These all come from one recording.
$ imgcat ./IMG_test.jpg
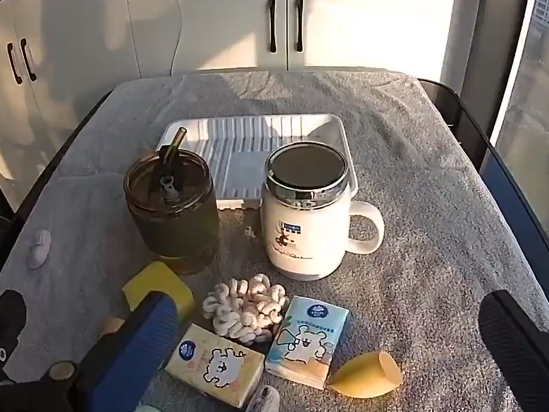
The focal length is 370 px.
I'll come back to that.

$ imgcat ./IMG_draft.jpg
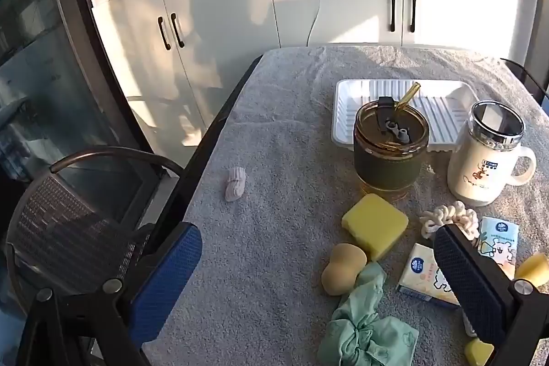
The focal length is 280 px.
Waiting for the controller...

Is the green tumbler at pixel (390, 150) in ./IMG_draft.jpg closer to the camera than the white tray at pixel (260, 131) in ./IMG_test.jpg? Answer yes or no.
yes
